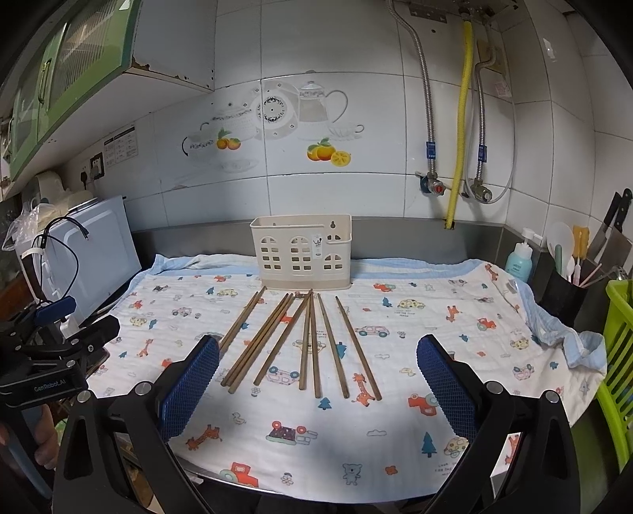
The cartoon-print cloth seen at (400, 320) — depth? Answer in inches.
15.8 inches.
Estimate depth: the point at (272, 352). Answer in inches.
About 13.8 inches.
At what distance from the camera does the soap bottle seen at (520, 261) appear? Answer in inches.
Looks like 15.8 inches.
Tell me the distance between the cartoon-print cloth seen at (400, 320) and the yellow hose seen at (461, 119). Answer in inches.
~17.7 inches
At what distance from the camera does the point at (139, 234) appear? Answer in inches.
It's about 24.3 inches away.
